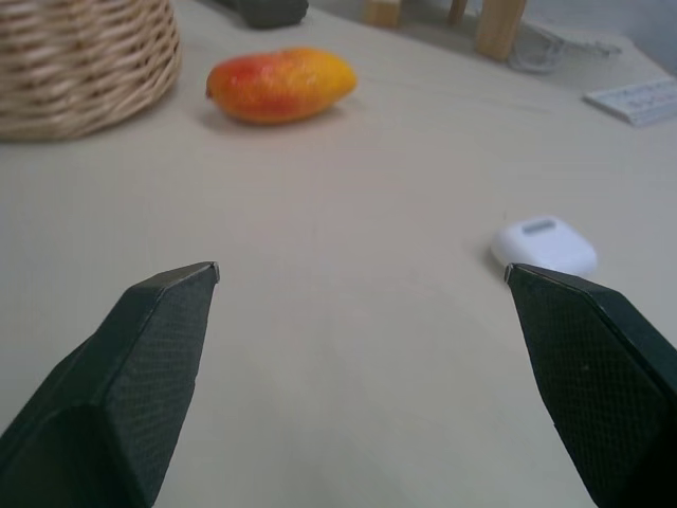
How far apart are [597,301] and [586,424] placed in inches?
0.82

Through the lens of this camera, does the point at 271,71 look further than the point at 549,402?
Yes

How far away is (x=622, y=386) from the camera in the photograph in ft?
0.204

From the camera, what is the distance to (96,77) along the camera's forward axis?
262mm

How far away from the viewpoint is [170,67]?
0.312 metres

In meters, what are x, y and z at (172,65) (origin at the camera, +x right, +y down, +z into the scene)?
(-0.121, -0.142, 0.314)

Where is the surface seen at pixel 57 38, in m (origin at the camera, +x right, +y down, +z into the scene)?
(-0.158, -0.123, 0.238)

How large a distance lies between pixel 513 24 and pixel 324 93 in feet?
1.071

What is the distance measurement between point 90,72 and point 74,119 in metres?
0.031

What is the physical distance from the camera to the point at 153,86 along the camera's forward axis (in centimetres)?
29.8

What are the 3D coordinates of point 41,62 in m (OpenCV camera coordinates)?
(-0.169, -0.111, 0.241)

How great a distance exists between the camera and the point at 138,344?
0.202 feet

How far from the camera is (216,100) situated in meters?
0.300

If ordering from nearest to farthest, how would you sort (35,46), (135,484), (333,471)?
1. (135,484)
2. (333,471)
3. (35,46)

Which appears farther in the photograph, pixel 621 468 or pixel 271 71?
pixel 271 71

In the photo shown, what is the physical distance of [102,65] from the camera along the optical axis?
0.855 ft

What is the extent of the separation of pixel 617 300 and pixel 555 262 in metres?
0.160

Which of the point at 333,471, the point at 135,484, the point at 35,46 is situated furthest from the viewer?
the point at 35,46

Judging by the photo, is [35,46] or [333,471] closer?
[333,471]

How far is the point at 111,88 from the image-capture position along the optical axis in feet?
0.890

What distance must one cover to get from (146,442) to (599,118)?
0.506m

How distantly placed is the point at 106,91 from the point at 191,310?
9.81 inches

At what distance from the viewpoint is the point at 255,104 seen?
0.968ft
